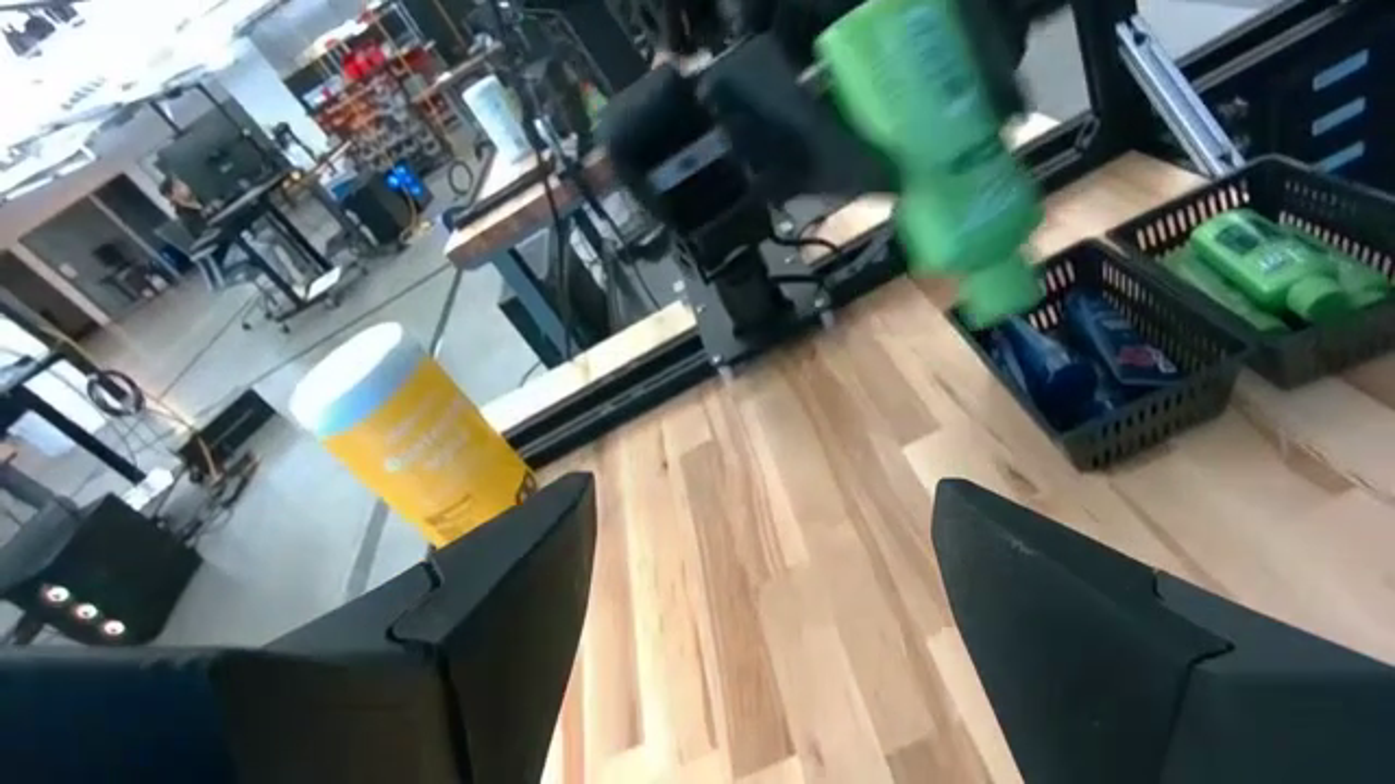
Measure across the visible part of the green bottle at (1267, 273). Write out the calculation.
True size ≈ 4.0 cm
Edge pixels: (1251, 298), (1291, 241)
Size in the image = √((1291 - 1251)² + (298 - 241)²) = 70 px
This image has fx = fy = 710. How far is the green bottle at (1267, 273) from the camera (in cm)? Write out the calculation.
Depth = focal length × true size / size in the image = 710 × 4.0 / 70 = 40.6 cm
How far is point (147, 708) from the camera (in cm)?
3.4
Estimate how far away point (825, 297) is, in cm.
65.6
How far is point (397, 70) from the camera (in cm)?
510.2
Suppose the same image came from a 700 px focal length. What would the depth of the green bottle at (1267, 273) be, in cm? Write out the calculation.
Depth = focal length × true size / size in the image = 700 × 4.0 / 70 = 40.0 cm
